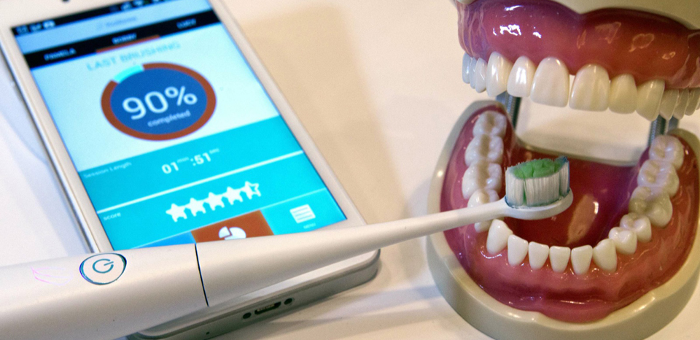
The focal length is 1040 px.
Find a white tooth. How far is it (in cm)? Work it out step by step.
Pixel: (550, 83)
Opposite edges: (550, 104), (551, 57)
Size in pixels = √((551 − 550)² + (104 − 57)²) = 47 px
Real size ≈ 1.1 cm
Distance from the camera = focal length × real size / size in pixels = 1040 × 1.1 / 47 = 24.3 cm
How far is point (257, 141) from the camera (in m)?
0.311
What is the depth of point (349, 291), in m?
0.277
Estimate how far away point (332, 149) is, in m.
0.322
